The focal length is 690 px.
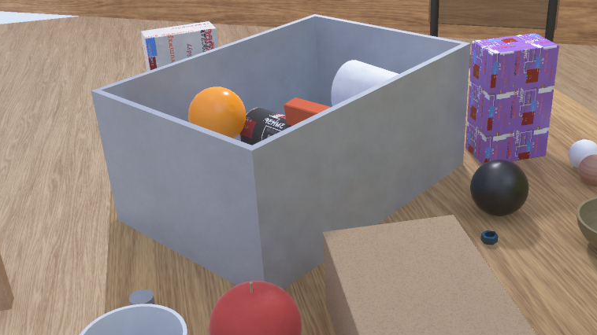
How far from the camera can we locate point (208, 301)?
70.6cm

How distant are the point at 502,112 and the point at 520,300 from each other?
30.6cm

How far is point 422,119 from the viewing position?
82.9 centimetres

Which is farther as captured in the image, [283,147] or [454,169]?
[454,169]

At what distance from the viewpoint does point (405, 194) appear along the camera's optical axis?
0.85 meters

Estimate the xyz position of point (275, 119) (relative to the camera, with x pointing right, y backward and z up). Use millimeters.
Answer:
(-27, -811, 57)

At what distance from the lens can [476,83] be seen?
3.019 feet

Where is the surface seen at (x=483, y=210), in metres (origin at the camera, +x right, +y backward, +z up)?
(0.217, -0.806, -0.050)

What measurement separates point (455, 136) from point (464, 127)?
0.02 m

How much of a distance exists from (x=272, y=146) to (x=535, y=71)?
0.42m

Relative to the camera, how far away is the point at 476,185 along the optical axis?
799 mm

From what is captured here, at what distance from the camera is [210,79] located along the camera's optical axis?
0.90 meters

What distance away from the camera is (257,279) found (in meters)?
0.69

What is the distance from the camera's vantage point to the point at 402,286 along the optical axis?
0.57m

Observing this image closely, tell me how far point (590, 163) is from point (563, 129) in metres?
0.18

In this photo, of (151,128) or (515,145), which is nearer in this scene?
(151,128)
